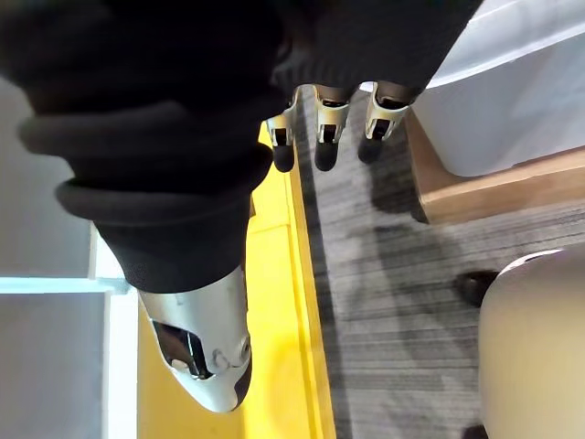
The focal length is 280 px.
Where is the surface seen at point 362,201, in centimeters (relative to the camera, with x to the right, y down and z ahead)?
(18.3, -6.4, 66.3)

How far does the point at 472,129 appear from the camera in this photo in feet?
0.858

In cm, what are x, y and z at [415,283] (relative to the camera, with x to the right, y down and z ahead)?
(26.9, 11.5, 57.8)

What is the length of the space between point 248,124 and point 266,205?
0.484 m

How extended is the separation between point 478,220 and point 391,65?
592 mm

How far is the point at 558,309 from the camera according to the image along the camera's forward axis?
0.128 m

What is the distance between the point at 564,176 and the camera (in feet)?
1.198

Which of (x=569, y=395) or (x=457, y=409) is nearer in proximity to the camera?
(x=569, y=395)

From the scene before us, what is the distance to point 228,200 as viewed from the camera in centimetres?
6.0

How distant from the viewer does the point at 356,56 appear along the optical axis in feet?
0.198

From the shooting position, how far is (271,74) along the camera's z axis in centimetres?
5.4

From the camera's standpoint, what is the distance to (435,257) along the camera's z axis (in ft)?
1.863

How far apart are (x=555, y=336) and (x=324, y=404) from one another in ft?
1.290

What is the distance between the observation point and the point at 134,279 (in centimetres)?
7.0

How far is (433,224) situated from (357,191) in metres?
0.185

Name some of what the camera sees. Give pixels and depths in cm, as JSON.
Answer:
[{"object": "white bin", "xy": [513, 83], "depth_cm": 19.8}]

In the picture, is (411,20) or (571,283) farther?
(571,283)

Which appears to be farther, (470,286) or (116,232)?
(470,286)
